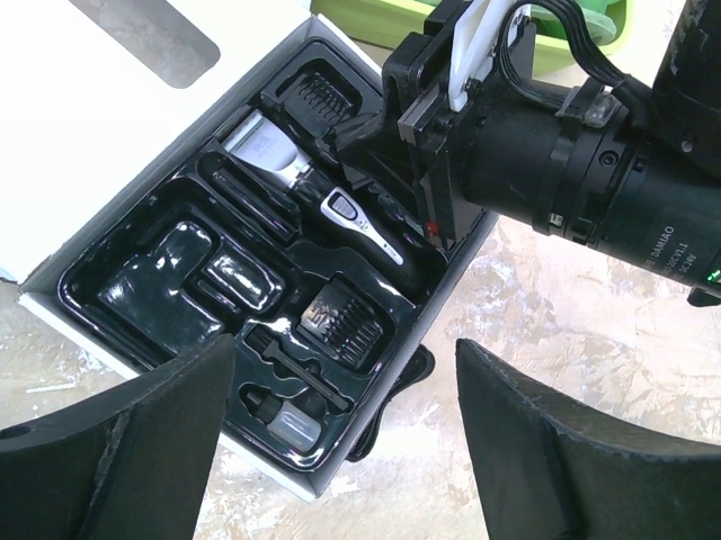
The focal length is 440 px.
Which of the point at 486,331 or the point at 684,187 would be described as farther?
the point at 486,331

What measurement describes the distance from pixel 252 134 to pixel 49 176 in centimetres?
12.6

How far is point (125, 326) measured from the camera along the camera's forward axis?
0.939 feet

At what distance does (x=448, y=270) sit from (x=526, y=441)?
255 mm

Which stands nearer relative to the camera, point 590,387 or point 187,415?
point 187,415

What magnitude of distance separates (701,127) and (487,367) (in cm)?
8.9

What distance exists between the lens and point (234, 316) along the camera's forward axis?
1.021ft

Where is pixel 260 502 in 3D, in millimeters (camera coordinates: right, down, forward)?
(-78, 166, 316)

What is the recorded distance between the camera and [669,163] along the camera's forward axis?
0.460 ft

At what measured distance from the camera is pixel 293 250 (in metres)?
0.30

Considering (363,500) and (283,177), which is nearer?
(283,177)

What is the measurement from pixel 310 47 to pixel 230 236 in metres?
0.15

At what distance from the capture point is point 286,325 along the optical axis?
29.2 centimetres

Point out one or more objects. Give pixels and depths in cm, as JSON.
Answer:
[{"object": "black hair clipper", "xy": [366, 231], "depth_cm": 32.1}]

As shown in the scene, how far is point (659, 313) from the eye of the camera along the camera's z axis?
491mm

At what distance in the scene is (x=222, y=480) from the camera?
309mm

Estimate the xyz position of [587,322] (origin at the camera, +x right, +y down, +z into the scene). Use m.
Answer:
(0.227, 0.050, 0.451)

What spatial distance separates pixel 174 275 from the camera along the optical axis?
30.4 centimetres
